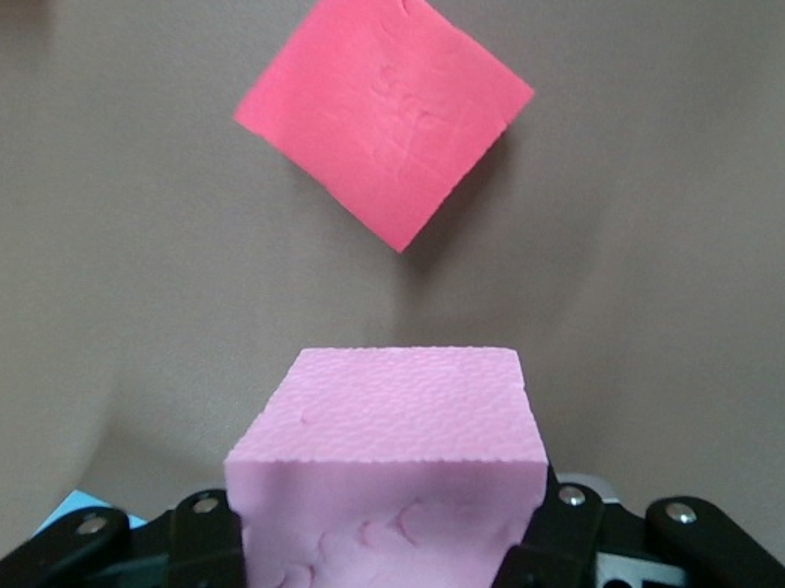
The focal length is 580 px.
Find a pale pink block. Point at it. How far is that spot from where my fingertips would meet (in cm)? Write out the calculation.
Where the fingertips would meet: pixel (404, 441), depth ≈ 16.4 cm
Pale pink block: pixel (390, 466), depth ≈ 10.2 cm
Ahead = object depth - fingertip depth = 10.2 - 16.4 = -6.2 cm
Right of the fingertips ≈ 0.2 cm
Down from the fingertips ≈ -1.8 cm
Straight-line distance = √(ahead² + right² + down²) = √((-6.2)² + 0.2² + (-1.8)²) = 6.5 cm
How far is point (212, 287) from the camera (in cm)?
22.4
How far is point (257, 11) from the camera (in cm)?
20.8
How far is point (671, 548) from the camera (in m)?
0.098
